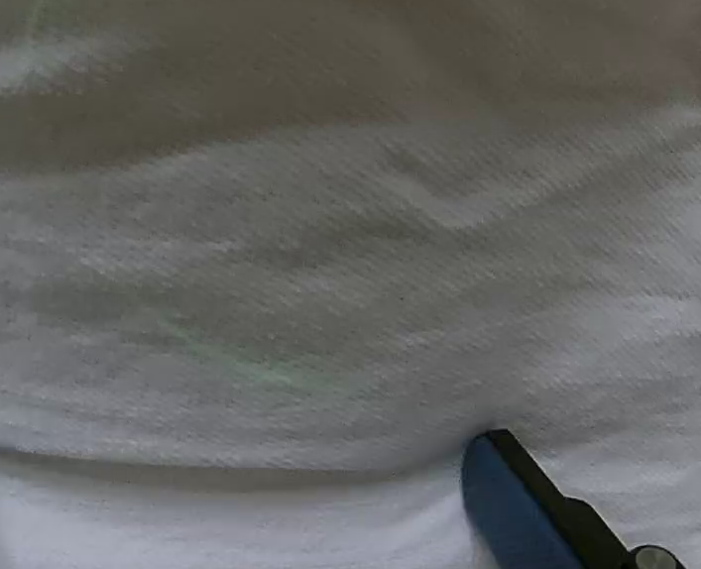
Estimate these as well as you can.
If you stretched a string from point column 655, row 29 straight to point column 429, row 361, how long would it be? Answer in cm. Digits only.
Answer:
7.0
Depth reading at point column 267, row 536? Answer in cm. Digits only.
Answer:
9.2
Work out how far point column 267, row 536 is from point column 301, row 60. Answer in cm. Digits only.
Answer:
7.3
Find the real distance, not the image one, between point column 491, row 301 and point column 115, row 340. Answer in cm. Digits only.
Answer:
5.7
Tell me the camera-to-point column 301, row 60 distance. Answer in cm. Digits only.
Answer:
8.0
